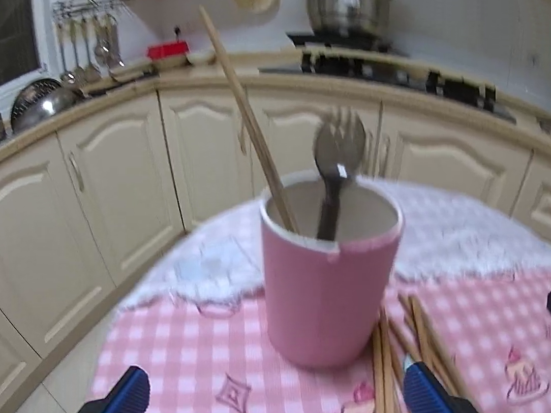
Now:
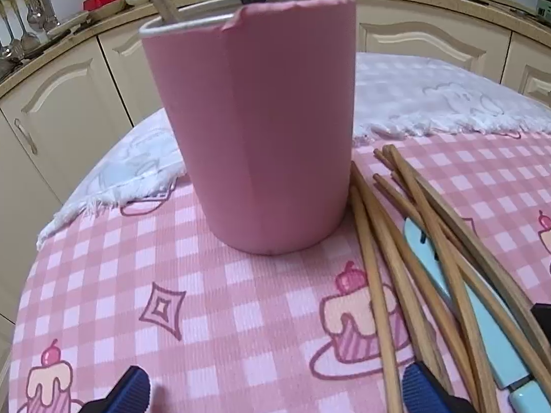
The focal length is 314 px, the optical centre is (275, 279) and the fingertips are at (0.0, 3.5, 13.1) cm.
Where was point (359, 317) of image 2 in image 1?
out of view
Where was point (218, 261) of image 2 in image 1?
[275, 368]
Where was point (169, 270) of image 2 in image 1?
[240, 367]
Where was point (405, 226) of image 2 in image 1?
[404, 360]
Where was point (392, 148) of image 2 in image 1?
[412, 295]
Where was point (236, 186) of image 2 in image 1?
[305, 331]
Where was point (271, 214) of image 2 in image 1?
[321, 348]
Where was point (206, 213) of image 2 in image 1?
[269, 330]
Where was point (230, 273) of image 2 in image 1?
[284, 378]
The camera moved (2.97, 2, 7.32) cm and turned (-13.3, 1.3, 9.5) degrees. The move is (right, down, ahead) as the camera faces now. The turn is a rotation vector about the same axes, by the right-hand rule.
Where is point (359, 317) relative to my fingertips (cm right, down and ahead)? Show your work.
Same point in image 1: out of view, so can't triangulate
Estimated depth ≈ 12.9 cm
Right of the camera ≈ 3.6 cm
Down from the camera ≈ 1.6 cm
Offset = (right, down, depth) − fingertips = (3.6, 1.6, 12.9) − (0.0, 3.5, 13.1) = (3.6, -1.9, -0.2) cm
Would the fingertips close on that exact spot? no
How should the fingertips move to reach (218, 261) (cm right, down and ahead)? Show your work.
Same point in image 1: (275, 368)
Lens distortion: small
Without the rotation = (275, 368) rotated by (13.3, -1.3, -9.5) degrees = (276, 293)
Disparity in x = 276 − 218 = 58 px
Pixels from centre = 276 − 275 = 1 px
Depth = (focal length × move right − pixels from centre × move ahead) ÷ disparity = (314 × 2.97 − 1 × 7.32) ÷ 58 = (932.58 − 7.32) ÷ 58 = 925.26 ÷ 58 = 16.0 cm
Right of the camera = (x − centre x) × depth ÷ focal length = (218 − 275) × 16.0 ÷ 314 = -2.9 cm
Down from the camera = (y − centre y) × depth ÷ focal length = (261 − 279) × 16.0 ÷ 314 = -0.9 cm
Offset = (right, down, depth) − fingertips = (-2.9, -0.9, 16.0) − (0.0, 3.5, 13.1) = (-2.9, -4.4, 2.9) cm
Would the fingertips close on that exact spot? no
